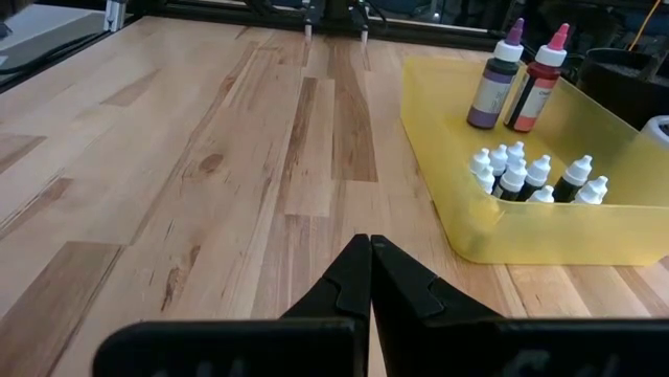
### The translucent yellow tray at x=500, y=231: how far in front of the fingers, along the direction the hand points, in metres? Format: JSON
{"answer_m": 0.106}

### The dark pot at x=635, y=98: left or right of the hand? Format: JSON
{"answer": "right"}

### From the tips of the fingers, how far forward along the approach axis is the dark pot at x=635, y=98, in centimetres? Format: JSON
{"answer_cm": 22.9}

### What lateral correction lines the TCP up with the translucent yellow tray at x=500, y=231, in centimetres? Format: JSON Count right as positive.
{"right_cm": 9.9}

